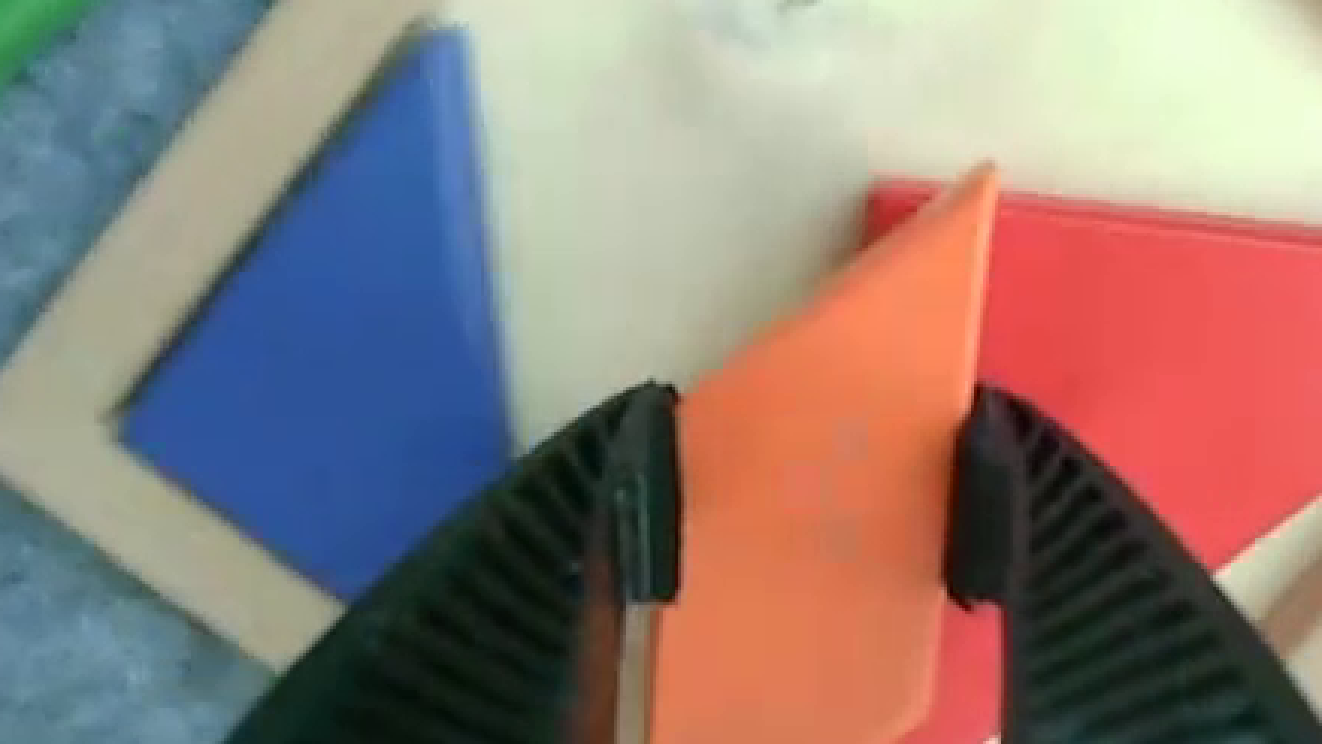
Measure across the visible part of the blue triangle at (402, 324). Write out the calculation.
Physical span ≈ 2.6 cm
Opposite edges: (268, 221), (505, 404)
Apparent span = √((505 − 268)² + (404 − 221)²) = 299 px
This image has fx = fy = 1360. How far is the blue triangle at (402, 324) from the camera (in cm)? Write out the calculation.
Depth = focal length × physical span / apparent span = 1360 × 2.6 / 299 = 11.8 cm
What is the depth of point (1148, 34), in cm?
12.4
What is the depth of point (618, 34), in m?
0.123
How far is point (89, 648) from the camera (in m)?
0.134
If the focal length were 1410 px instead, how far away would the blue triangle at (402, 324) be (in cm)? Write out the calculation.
Depth = focal length × physical span / apparent span = 1410 × 2.6 / 299 = 12.3 cm
